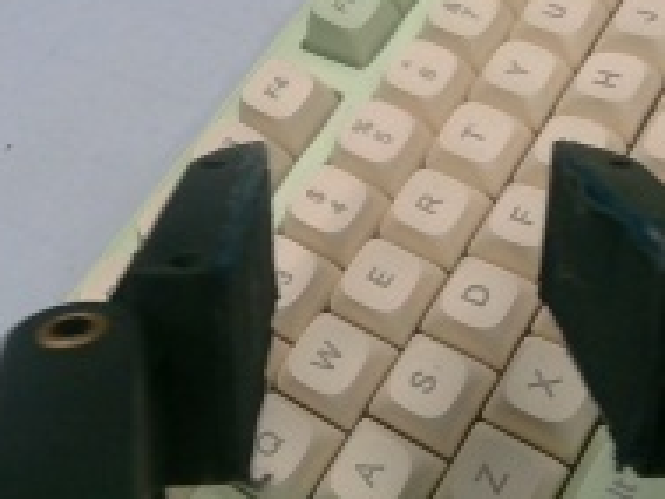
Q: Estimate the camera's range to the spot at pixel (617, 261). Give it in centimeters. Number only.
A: 8.7
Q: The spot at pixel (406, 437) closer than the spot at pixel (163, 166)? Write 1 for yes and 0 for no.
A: 1
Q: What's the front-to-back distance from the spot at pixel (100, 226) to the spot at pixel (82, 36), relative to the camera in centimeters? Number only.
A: 5.2
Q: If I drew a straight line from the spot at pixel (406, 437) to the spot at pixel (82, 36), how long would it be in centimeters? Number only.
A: 20.6
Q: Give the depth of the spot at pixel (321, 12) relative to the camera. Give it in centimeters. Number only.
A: 18.2
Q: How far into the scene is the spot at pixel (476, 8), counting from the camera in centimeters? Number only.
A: 17.5
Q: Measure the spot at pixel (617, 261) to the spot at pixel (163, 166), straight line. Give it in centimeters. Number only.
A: 16.7
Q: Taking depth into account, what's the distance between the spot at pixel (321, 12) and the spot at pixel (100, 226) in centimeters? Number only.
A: 9.2
